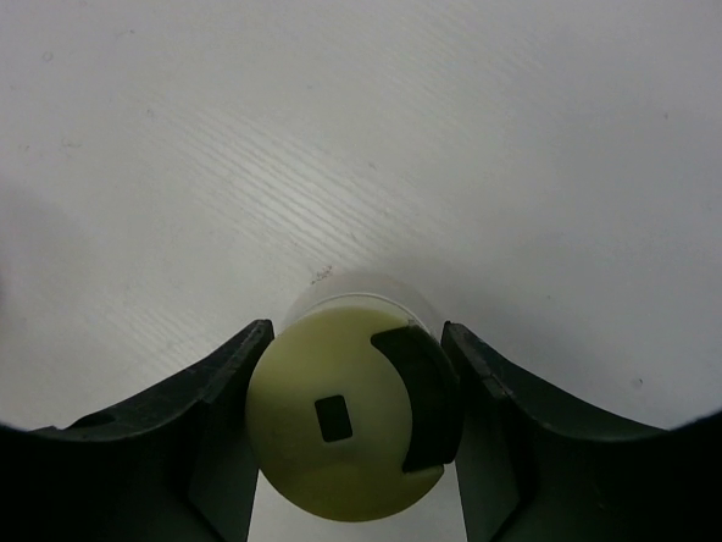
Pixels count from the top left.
Question: Can you tell me which is farther away, the point at column 532, row 208 or the cream-lidded jar at column 350, row 431?
Answer: The point at column 532, row 208.

Question: What's the 3D distance the cream-lidded jar at column 350, row 431 to the point at column 531, row 285? No need to be exact.
Answer: About 5 in.

Question: Find how much deeper the point at column 675, row 297 is than the point at column 433, row 398 in this image. No need to be exact.
Answer: About 4 in.

Question: Depth reading at the point at column 531, row 285? No need to be exact.
Answer: About 8 in.

Question: So how far away from us is the point at column 156, row 275 in this picture? No need to be exact.
Answer: About 8 in.

Question: Is the point at column 596, row 331 nearer than 3.9 in to the camera or not?
Answer: No.

Question: What's the camera's distance to the point at column 667, row 149? No need to be exact.
Answer: About 8 in.

